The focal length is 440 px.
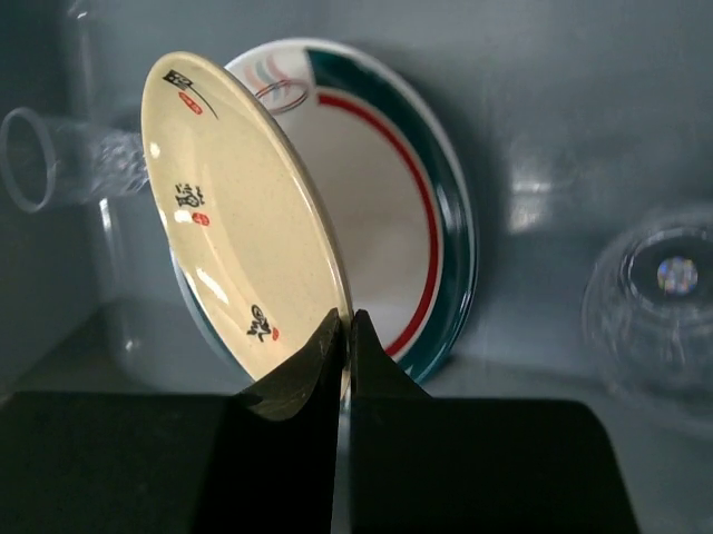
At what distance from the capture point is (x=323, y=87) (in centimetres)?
21.2

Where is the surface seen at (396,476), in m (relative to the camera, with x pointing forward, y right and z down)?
(0.030, 0.002, 0.015)

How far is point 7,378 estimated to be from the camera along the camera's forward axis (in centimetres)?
32.5

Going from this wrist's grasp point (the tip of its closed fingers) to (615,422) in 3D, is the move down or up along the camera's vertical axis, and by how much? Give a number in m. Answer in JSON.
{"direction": "down", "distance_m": 0.053}

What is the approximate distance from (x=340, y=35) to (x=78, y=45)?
0.789 ft

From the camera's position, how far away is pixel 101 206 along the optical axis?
0.362m

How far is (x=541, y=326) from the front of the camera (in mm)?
206

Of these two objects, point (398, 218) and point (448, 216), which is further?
point (398, 218)

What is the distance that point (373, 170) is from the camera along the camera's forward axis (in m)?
0.224

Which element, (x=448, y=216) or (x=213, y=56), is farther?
(x=213, y=56)

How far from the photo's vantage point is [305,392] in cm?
7.9

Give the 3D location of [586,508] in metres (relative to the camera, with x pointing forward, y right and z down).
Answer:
(0.029, 0.015, 0.016)

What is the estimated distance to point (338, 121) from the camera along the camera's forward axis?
8.68 inches

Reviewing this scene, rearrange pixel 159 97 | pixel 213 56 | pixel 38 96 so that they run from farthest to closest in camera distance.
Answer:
pixel 38 96 > pixel 213 56 > pixel 159 97

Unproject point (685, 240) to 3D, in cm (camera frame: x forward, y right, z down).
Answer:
(17.0, 12.6, -0.9)

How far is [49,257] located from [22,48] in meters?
0.155

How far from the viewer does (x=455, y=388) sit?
23.5 centimetres

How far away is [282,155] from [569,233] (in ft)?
0.434

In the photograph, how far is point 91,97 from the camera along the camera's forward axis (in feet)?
1.129

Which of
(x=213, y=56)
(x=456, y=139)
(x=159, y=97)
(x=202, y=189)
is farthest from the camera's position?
(x=213, y=56)

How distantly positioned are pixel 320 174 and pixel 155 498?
0.221 meters

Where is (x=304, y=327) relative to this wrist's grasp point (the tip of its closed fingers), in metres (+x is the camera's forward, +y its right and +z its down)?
(0.041, -0.021, 0.009)

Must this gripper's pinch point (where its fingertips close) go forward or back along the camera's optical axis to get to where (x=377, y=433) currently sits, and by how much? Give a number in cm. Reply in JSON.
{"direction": "back", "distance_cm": 11.7}

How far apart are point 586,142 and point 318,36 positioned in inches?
5.91

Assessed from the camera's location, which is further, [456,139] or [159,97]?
[456,139]

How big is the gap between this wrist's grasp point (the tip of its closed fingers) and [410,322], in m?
0.076

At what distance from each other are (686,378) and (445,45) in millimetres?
181
